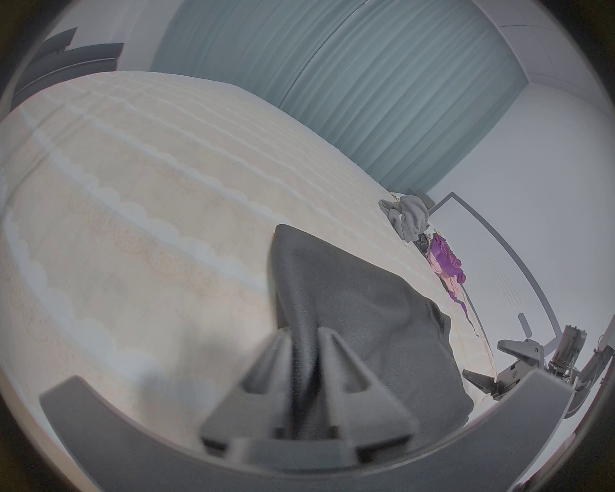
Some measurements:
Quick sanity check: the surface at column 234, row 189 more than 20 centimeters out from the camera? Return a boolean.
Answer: false
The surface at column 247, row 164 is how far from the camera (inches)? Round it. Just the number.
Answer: 8
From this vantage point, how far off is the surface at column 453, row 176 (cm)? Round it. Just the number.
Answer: 125
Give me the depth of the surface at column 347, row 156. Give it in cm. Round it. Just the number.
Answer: 141
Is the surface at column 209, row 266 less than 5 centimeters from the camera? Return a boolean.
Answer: false
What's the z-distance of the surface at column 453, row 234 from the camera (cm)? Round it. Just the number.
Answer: 103
